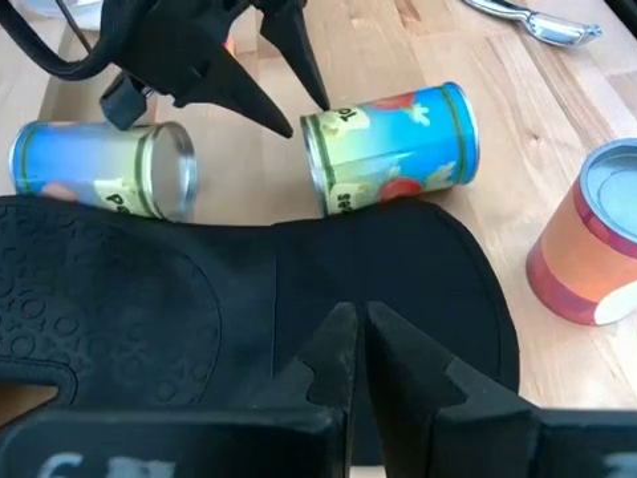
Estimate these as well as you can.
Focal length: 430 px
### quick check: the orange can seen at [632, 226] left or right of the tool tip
Right.

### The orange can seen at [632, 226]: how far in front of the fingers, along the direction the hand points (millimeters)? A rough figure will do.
86 mm.

